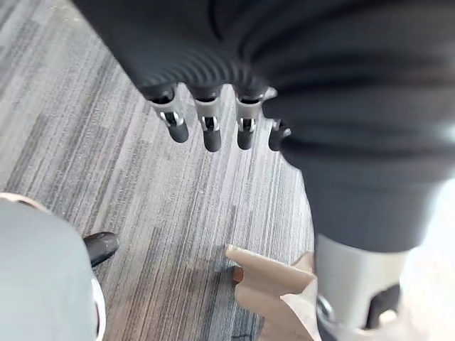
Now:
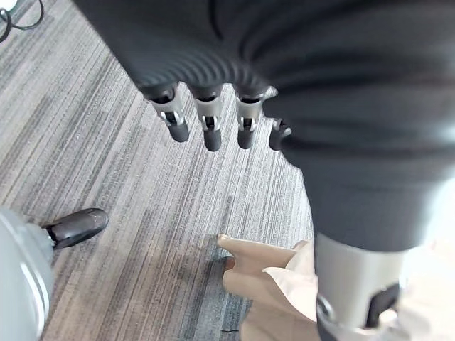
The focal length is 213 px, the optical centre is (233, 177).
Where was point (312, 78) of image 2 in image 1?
on the gripper
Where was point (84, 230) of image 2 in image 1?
[97, 256]
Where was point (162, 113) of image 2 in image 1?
on the gripper
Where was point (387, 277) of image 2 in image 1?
on the gripper
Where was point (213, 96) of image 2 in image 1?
on the gripper
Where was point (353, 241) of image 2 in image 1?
on the gripper
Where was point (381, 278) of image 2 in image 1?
on the gripper
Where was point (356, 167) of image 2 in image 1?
on the gripper
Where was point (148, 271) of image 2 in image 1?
[160, 287]
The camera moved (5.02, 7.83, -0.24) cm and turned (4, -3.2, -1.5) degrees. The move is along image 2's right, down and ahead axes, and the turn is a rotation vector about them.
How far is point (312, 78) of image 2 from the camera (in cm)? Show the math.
Match in image 1: it moves with the camera, so can't triangulate
Depth by eye ≈ 4.8 cm
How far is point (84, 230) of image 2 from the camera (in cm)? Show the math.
Match in image 1: (97, 256)
Lens distortion: small
Corrected for the turn = (97, 256) rotated by (-4, 3.2, 1.5) degrees = (108, 267)
Disparity in y = 267 - 230 = 37 px
Pixels from centre = 267 - 177 = 90 px
Depth = (focal length · move down - pixels from centre · move ahead) / disparity = (213 · 7.83 - 90 · (-0.24)) / 37 = (1667.79 - (-21.6)) / 37 = 1689.39 / 37 = 45.7 cm
